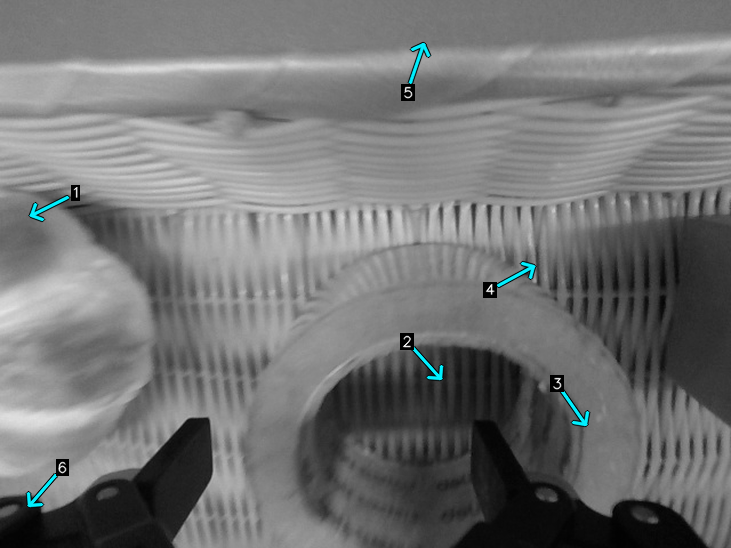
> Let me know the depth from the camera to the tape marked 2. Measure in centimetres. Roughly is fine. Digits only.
18
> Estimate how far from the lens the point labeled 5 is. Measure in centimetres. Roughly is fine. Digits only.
15
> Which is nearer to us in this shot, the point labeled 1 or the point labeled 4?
point labeled 1
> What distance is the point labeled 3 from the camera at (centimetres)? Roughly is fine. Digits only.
13
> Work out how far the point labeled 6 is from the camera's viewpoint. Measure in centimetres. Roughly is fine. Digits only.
10
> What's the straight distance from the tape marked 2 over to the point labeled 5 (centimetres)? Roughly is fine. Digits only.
12
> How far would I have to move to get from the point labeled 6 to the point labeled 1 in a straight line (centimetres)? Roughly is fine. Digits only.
8
